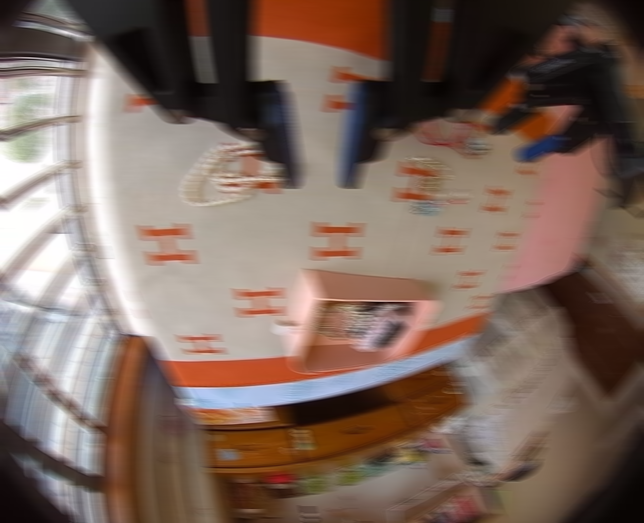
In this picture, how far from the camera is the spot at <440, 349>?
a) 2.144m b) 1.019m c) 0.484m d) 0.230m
c
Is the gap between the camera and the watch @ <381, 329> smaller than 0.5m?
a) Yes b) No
a
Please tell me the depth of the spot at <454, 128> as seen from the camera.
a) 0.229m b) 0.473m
a
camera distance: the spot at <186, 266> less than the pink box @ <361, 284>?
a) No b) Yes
b
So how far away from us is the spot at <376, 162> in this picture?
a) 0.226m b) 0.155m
a
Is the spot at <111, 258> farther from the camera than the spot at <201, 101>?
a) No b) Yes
b
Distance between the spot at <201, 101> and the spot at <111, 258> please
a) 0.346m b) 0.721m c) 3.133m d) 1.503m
b
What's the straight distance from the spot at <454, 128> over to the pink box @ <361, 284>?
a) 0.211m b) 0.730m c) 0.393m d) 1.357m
a
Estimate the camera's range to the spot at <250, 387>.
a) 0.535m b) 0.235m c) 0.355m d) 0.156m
c
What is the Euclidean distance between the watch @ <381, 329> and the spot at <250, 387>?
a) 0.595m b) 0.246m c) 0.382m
b
